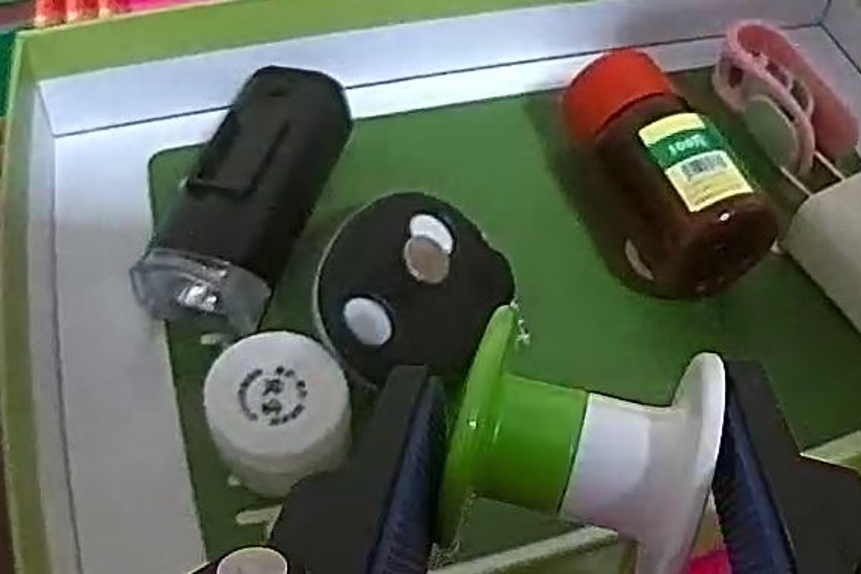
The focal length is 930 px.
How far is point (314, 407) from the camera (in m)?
0.157
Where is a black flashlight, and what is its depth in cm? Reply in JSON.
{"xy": [245, 189], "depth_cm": 18.3}
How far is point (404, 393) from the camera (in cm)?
10.8
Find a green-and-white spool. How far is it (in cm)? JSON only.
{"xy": [582, 435], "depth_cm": 10.8}
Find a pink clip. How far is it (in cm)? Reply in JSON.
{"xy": [781, 89], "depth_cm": 24.2}
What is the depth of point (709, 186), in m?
0.194
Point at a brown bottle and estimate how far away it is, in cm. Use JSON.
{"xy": [682, 183], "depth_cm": 19.5}
